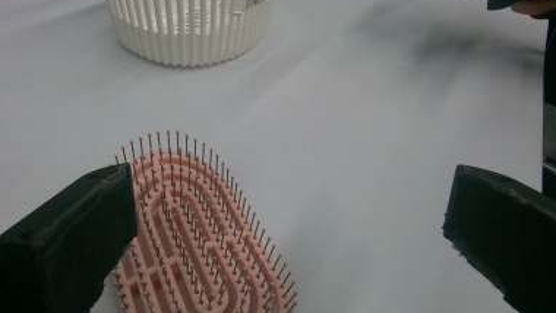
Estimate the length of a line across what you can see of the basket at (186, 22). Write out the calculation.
Real span ≈ 12.9 cm
Edge pixels: (113, 22), (268, 22)
Span in pixels = 268 - 113 = 155 px
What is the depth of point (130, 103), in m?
0.230
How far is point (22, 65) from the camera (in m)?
0.240
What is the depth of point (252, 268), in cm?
15.7
